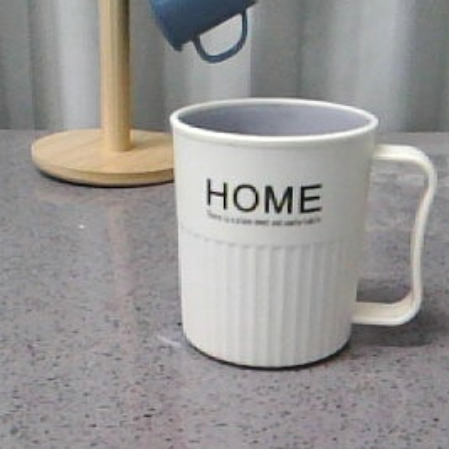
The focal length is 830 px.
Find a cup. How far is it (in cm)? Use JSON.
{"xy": [271, 169], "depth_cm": 30.1}
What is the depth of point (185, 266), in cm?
34.2
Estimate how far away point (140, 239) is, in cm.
48.7
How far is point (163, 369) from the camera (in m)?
0.343
